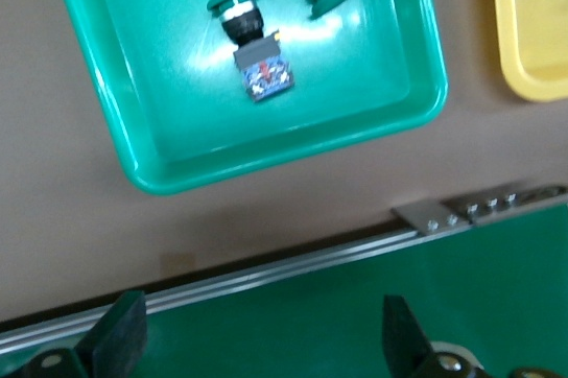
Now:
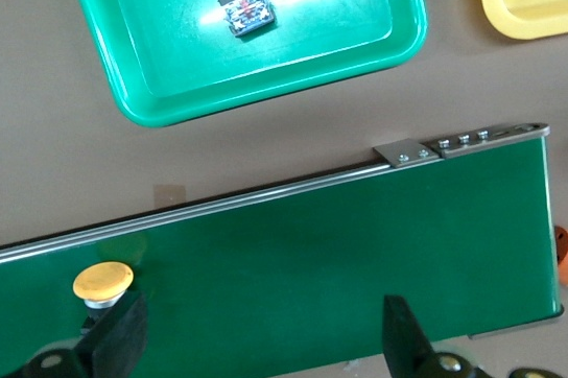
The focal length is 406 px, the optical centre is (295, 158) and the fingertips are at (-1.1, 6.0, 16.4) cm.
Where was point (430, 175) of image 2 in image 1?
[460, 244]
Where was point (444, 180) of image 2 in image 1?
[474, 248]
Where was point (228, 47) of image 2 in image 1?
[244, 111]
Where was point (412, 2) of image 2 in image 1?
[433, 67]
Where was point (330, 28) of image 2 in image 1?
[348, 90]
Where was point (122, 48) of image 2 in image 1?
[131, 111]
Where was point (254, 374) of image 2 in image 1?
out of view
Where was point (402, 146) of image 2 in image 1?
[424, 209]
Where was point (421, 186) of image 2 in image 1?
[451, 255]
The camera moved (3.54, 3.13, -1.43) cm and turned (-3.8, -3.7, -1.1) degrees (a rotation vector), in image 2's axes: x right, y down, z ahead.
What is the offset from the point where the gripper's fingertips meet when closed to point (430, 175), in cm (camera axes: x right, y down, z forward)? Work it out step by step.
In image 1: (460, 244)
Lens distortion: small
Corrected for the turn = (460, 244) rotated by (3.8, 3.7, 1.1) degrees = (488, 222)
Shift in x = 488 − 430 = 58 px
Pixels from centre = 488 − 295 = 193 px
Depth = (focal length × move right − pixels from centre × move ahead) ÷ shift = (406 × 3.54 − 193 × (-1.43)) ÷ 58 = (1437.24 − (-275.99)) ÷ 58 = 1713.23 ÷ 58 = 29.5 cm
Right of the camera = (x − centre x) × depth ÷ focal length = (430 − 295) × 29.5 ÷ 406 = 9.8 cm
Down from the camera = (y − centre y) × depth ÷ focal length = (175 − 158) × 29.5 ÷ 406 = 1.2 cm
From the fingertips = (right, down, depth) − fingertips = (9.8, 1.2, 29.5) − (-1.1, 6.0, 16.4) = (10.9, -4.8, 13.1) cm
Would closing now pinch that exact spot? no
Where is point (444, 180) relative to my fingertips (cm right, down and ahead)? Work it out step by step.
In image 1: (474, 248)
Lens distortion: small
Corrected for the turn = (474, 248) rotated by (3.8, 3.7, 1.1) degrees = (502, 226)
Shift in x = 502 − 444 = 58 px
Pixels from centre = 502 − 295 = 207 px
Depth = (focal length × move right − pixels from centre × move ahead) ÷ shift = (406 × 3.54 − 207 × (-1.43)) ÷ 58 = (1437.24 − (-296.01)) ÷ 58 = 1733.25 ÷ 58 = 29.9 cm
Right of the camera = (x − centre x) × depth ÷ focal length = (444 − 295) × 29.9 ÷ 406 = 11.0 cm
Down from the camera = (y − centre y) × depth ÷ focal length = (180 − 158) × 29.9 ÷ 406 = 1.6 cm
From the fingertips = (right, down, depth) − fingertips = (11.0, 1.6, 29.9) − (-1.1, 6.0, 16.4) = (12.1, -4.4, 13.5) cm
Would closing now pinch that exact spot? no
